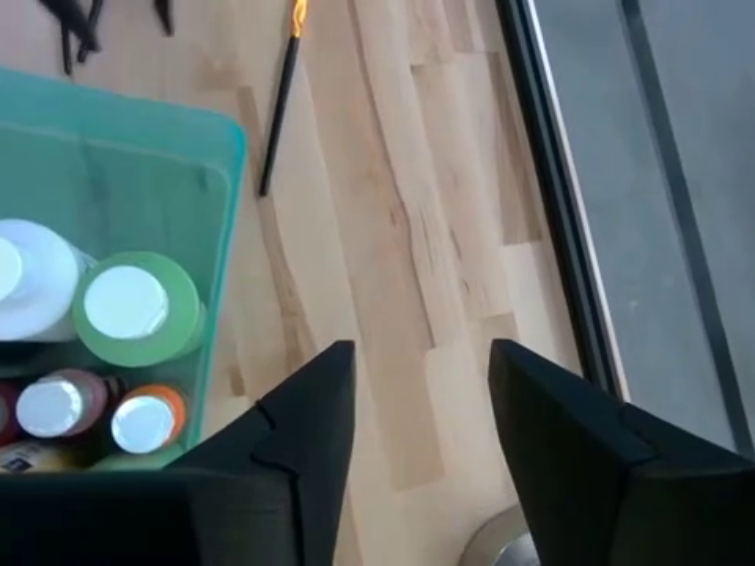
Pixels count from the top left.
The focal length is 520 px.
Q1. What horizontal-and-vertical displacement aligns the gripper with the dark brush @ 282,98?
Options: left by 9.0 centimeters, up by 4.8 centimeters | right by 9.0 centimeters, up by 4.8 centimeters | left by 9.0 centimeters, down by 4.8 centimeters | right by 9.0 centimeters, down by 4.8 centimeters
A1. left by 9.0 centimeters, up by 4.8 centimeters

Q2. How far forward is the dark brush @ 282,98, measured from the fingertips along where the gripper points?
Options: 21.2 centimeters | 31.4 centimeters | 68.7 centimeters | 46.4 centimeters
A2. 31.4 centimeters

